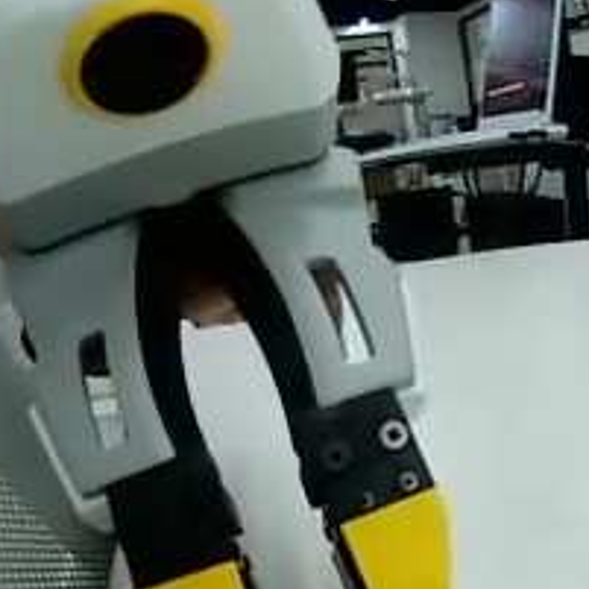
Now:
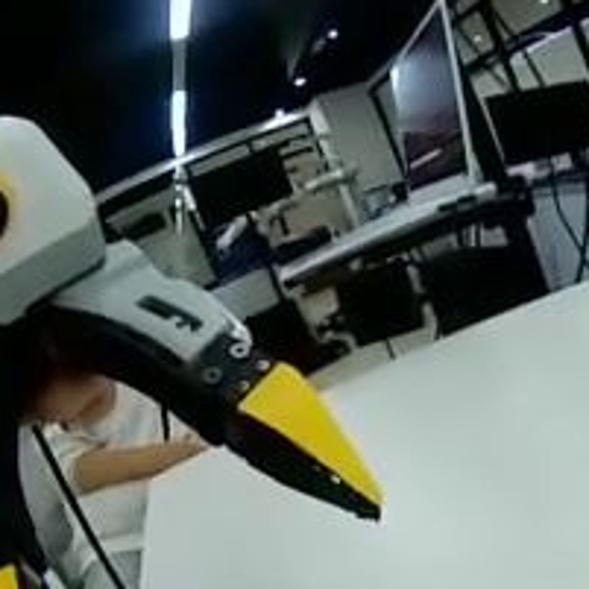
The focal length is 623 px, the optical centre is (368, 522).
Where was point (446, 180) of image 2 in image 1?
[522, 113]
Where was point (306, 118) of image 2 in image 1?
[388, 32]
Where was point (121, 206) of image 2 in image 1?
hidden
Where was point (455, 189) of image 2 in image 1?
[529, 122]
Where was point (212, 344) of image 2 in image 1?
moved
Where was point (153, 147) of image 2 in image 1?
hidden
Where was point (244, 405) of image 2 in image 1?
moved
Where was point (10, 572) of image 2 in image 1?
moved
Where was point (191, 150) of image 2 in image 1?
hidden
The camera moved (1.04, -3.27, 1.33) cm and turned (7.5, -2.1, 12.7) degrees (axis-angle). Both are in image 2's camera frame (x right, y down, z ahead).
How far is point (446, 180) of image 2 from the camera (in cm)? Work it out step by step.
Match in image 1: (522, 113)
Lens distortion: too large to triangulate
Depth by eye: about 67.1 cm
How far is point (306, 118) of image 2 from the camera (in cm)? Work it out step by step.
Match in image 1: (388, 32)
Lens distortion: too large to triangulate
Depth by eye: about 404.2 cm
